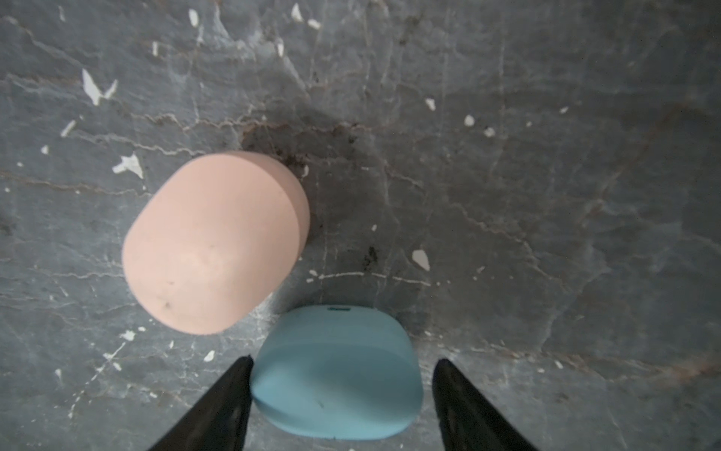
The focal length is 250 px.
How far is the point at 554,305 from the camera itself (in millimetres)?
98

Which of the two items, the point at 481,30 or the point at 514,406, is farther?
the point at 514,406

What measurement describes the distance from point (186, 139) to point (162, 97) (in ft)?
0.04

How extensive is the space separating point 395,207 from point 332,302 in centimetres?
4.4

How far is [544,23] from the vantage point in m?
0.07

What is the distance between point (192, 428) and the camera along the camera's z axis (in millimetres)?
66

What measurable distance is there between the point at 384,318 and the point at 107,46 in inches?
4.93

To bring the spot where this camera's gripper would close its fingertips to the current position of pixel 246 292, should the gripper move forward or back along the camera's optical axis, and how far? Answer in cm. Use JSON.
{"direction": "back", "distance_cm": 2.1}

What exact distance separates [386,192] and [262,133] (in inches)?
1.80

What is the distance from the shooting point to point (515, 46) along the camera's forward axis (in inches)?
2.90

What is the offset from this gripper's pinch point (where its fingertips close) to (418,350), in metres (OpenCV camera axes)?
(0.030, -0.001, 0.012)

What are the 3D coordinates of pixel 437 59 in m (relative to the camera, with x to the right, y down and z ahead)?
(0.027, -0.047, 0.076)

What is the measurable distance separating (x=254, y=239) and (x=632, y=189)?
12.2 cm

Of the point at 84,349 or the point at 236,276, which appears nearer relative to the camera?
the point at 236,276

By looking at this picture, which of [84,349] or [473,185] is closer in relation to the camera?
[473,185]

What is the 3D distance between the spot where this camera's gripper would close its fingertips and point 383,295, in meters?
0.03

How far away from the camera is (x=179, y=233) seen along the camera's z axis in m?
0.07

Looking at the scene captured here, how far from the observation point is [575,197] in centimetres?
8.6

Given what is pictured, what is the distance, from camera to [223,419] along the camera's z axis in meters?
0.08

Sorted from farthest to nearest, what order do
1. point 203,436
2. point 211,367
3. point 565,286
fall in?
point 211,367 → point 565,286 → point 203,436

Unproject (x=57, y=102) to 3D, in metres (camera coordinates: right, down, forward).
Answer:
(-0.098, -0.039, 0.085)

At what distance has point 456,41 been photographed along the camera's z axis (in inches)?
2.92

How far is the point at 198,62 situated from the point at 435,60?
0.07 meters

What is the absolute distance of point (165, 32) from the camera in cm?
7.7

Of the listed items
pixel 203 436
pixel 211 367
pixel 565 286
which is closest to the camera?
pixel 203 436

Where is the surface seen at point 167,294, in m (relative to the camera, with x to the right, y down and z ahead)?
(-0.054, 0.019, 0.076)

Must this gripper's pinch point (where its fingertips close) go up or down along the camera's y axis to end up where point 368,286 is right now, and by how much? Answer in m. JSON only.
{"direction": "up", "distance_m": 0.029}
